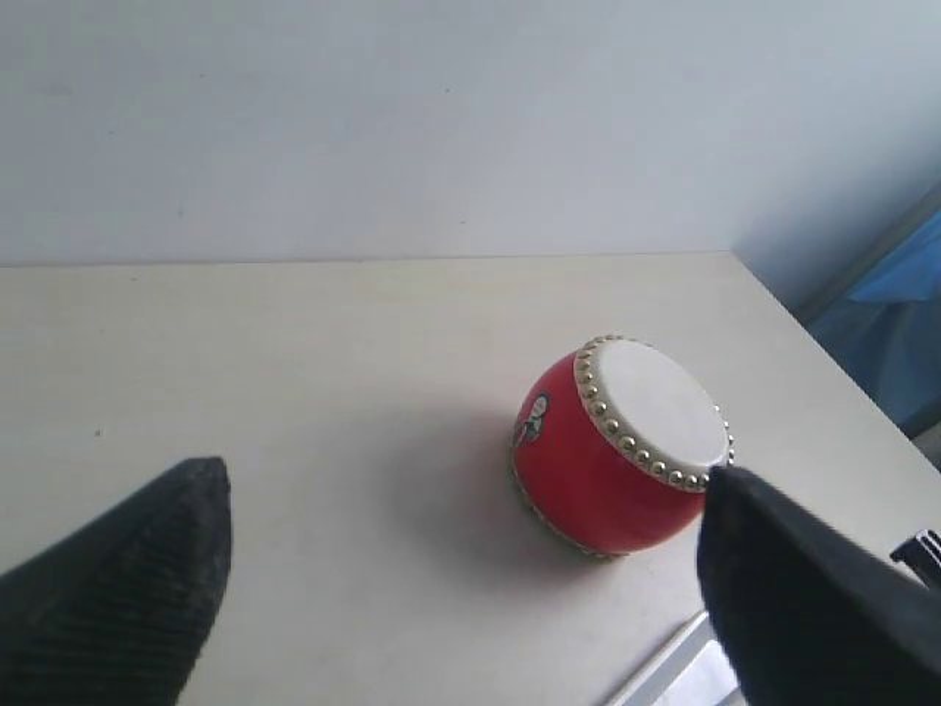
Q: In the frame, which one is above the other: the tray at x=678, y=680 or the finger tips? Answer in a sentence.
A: The finger tips appear above the tray at x=678, y=680 in the frame.
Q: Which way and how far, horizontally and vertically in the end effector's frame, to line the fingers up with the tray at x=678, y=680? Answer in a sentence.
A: You'd move 0.130 m to the right and 0.299 m down.
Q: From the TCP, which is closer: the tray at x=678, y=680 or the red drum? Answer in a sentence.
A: Go with the red drum.
